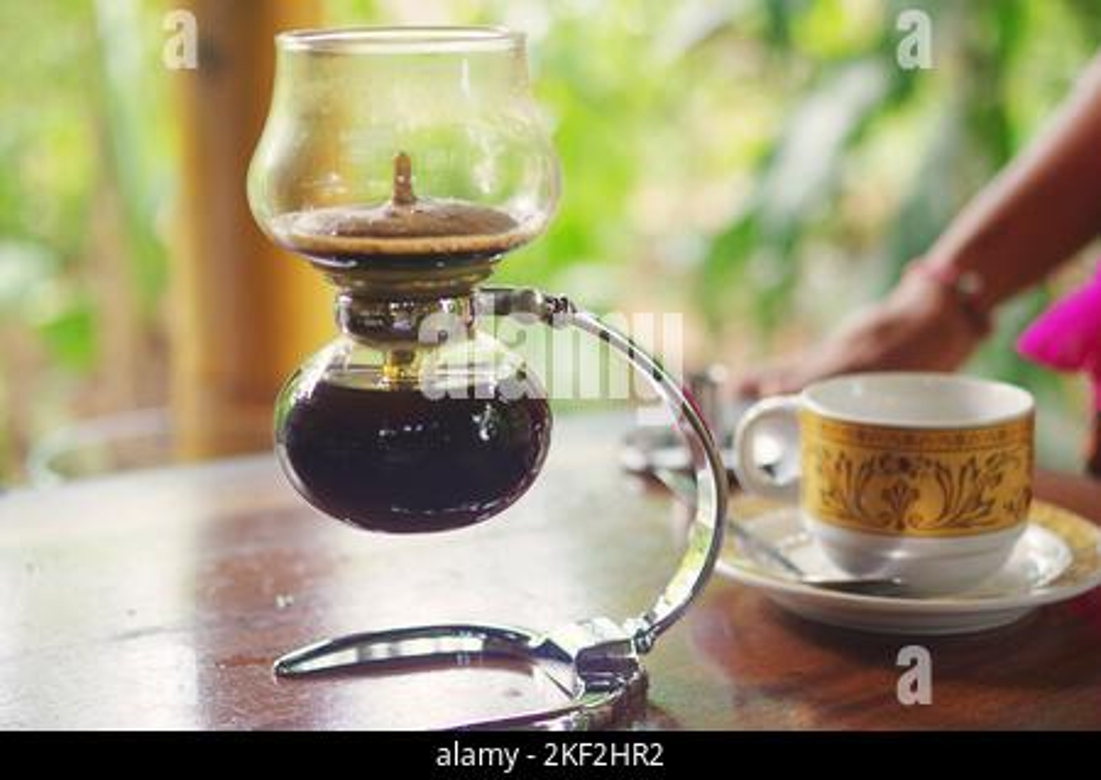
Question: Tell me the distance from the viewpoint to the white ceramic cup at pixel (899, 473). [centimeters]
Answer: The white ceramic cup at pixel (899, 473) lies at roughly 89.9 cm from the camera.

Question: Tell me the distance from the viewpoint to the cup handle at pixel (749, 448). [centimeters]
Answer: The cup handle at pixel (749, 448) lies at roughly 96.9 cm from the camera.

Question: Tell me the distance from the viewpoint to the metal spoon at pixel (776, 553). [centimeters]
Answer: The metal spoon at pixel (776, 553) lies at roughly 95.8 cm from the camera.

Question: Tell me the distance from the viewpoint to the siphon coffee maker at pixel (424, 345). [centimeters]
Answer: The siphon coffee maker at pixel (424, 345) lies at roughly 85.2 cm from the camera.

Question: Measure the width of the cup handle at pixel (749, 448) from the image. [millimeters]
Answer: The physical width of the cup handle at pixel (749, 448) comes out to 22 mm.

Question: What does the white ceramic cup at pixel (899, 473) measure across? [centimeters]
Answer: Measured across, the white ceramic cup at pixel (899, 473) comes to 6.9 cm.

